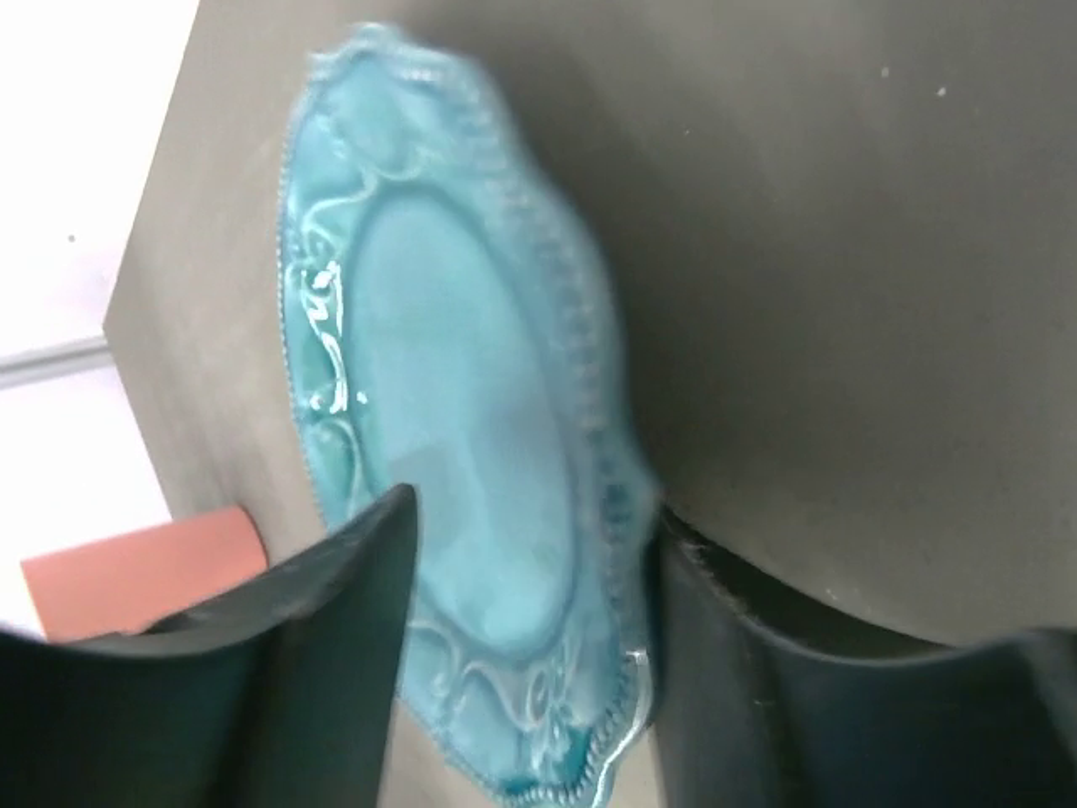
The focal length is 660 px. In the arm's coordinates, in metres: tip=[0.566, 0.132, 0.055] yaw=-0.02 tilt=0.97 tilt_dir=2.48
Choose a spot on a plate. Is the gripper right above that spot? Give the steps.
Plate: pixel (455, 361)
Where the gripper would land: (606, 465)
Gap right in the picture: about -0.040 m
Gap up in the picture: about 0.021 m
Picture right, in the arm's axes = (cos(yaw), sin(yaw)) = (cos(-0.02), sin(-0.02)) = (1.000, -0.020)
Picture up, in the arm's axes = (-sin(yaw), cos(yaw)) = (0.020, 1.000)
Move = gap right * picture right + gap up * picture up = -0.040 * (1.000, -0.020) + 0.021 * (0.020, 1.000) = (-0.040, 0.022) m
New position = tip + move = (0.566, 0.132) + (-0.040, 0.022) = (0.526, 0.154) m
Length of the move = sqrt((-0.040)^2 + 0.022^2) = 0.046 m
Lined up (within 0.02 m)? 0.046 >= 0.02, so no
